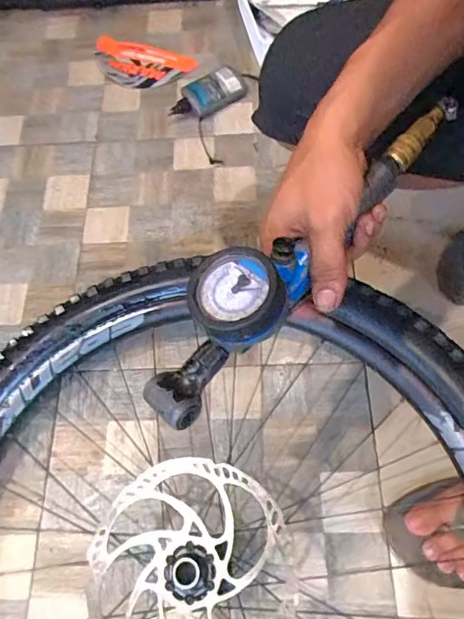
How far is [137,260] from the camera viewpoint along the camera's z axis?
2.393 feet

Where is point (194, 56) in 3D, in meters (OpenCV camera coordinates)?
(-0.069, -0.462, 0.900)

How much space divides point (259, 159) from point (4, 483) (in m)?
0.58

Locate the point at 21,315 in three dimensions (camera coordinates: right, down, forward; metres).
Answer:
(-0.299, 0.009, 0.699)

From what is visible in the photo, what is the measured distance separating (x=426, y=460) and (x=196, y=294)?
40.5 centimetres

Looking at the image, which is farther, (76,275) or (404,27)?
(76,275)

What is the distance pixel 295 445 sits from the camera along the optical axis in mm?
598

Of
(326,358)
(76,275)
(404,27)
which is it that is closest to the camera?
(404,27)

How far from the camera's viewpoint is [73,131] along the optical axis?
0.84 m

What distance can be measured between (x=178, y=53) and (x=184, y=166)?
0.27 metres

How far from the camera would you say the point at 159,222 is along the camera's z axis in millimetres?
751

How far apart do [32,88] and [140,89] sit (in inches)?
8.01

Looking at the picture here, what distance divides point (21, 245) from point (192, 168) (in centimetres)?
29.1

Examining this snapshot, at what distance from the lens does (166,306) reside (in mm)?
615

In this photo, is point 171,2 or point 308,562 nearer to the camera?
point 308,562

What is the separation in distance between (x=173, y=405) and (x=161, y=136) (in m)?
0.61

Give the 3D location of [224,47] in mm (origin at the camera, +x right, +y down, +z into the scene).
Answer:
(-13, -482, 908)

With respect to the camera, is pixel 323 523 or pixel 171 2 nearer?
pixel 323 523

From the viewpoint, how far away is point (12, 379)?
1.927 ft

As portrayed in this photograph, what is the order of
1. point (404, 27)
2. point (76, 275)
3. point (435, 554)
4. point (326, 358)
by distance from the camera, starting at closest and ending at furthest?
1. point (404, 27)
2. point (435, 554)
3. point (326, 358)
4. point (76, 275)

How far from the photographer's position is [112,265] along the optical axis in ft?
2.39

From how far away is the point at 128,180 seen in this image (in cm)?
79.2

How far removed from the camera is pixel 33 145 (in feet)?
2.72
